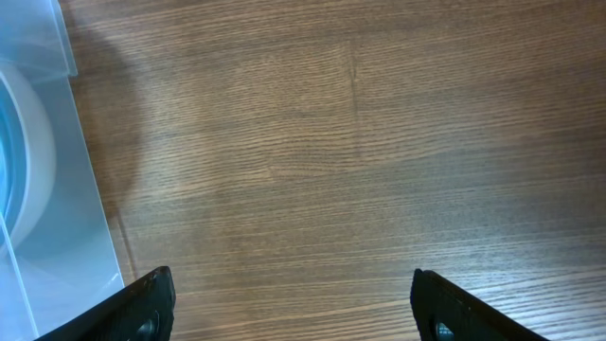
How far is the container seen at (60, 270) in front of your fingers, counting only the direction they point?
0.132 m
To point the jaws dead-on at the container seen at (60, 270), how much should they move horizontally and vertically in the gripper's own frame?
left 0.211 m, down 0.119 m
